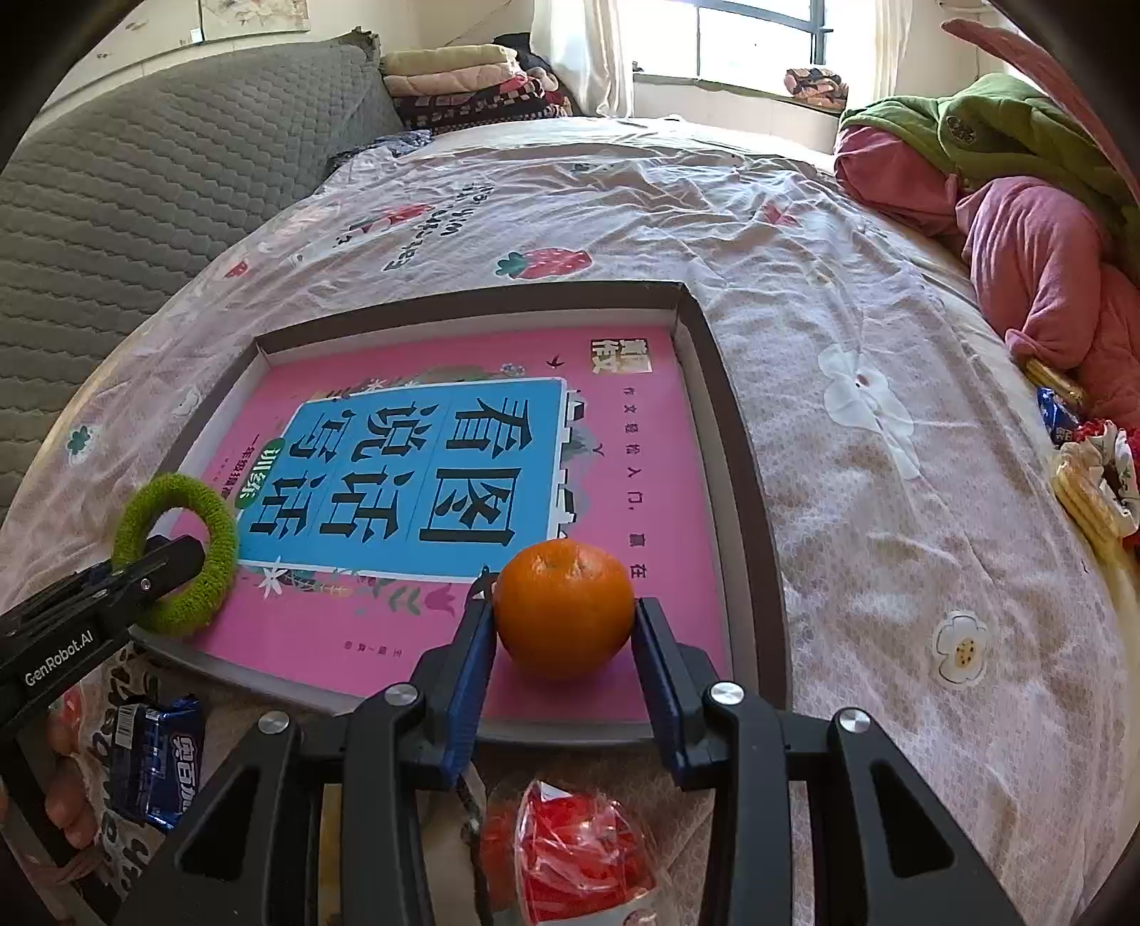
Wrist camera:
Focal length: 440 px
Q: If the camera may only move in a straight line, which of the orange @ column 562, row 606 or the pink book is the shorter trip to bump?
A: the orange
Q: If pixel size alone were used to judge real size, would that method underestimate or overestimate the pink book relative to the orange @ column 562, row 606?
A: underestimate
